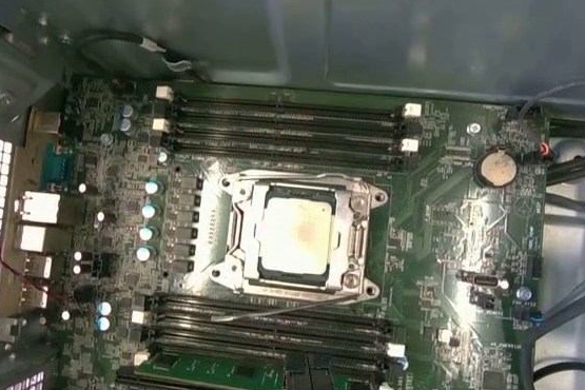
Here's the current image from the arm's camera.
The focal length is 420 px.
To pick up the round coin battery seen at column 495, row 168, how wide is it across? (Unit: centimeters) Just about 2.3 centimeters.
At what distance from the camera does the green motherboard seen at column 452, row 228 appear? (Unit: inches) 9.7 inches from the camera.
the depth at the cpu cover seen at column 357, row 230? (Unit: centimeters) About 24.6 centimeters from the camera.
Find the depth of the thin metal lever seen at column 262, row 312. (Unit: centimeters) It's 25.1 centimeters away.
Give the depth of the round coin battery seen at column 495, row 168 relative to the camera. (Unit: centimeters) Roughly 24.2 centimeters from the viewpoint.
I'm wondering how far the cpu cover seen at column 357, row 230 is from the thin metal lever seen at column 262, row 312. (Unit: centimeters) It comes to 7.5 centimeters.
